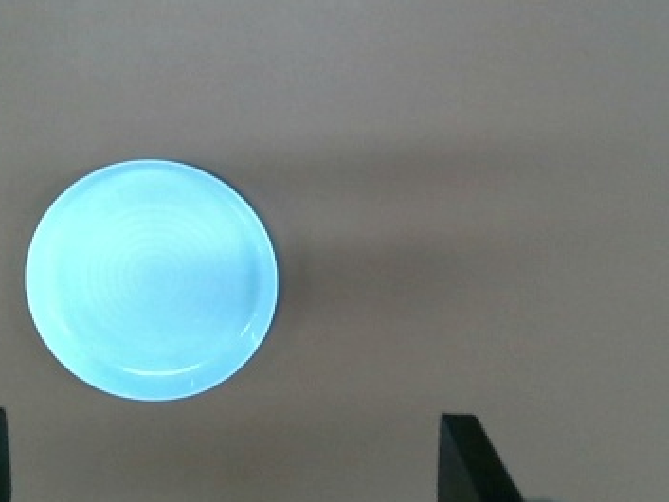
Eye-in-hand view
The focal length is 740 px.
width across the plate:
18.8 centimeters
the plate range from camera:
55.2 centimeters
